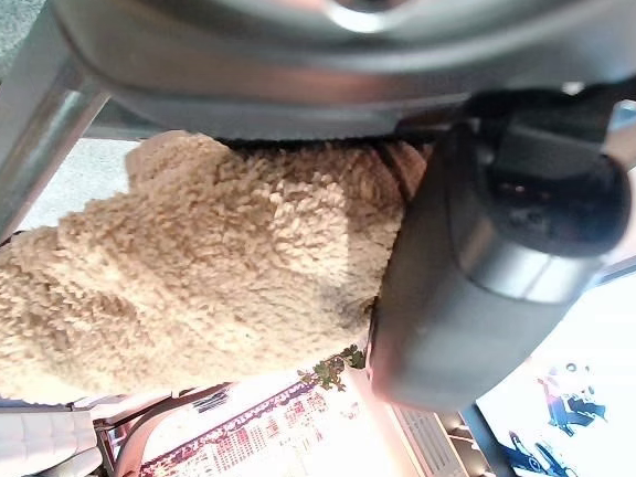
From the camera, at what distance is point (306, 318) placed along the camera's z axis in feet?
0.270

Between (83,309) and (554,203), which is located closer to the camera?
(554,203)

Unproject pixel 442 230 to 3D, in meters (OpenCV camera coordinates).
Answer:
(0.023, -0.001, 0.060)

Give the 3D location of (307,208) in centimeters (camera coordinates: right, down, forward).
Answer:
(-0.2, -0.6, 7.1)

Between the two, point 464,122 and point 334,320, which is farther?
point 334,320

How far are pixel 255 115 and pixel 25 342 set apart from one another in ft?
0.262

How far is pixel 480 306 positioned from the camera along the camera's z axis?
0.058 metres

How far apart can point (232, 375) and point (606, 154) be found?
0.099m

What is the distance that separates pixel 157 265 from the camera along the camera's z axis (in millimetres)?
79

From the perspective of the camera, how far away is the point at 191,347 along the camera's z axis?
8.5 cm

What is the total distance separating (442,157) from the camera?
0.061 meters

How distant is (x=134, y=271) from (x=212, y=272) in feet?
0.062

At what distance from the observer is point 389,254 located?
0.076m

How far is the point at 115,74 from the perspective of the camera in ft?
0.188

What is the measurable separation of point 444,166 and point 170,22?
47 mm

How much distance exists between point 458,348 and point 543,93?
0.159 feet

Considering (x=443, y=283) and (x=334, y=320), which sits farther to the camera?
(x=334, y=320)

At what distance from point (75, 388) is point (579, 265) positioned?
0.380 feet

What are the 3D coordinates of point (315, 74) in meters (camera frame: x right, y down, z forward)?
(0.000, -0.026, 0.054)

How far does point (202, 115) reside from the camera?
0.211ft

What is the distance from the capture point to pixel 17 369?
87mm
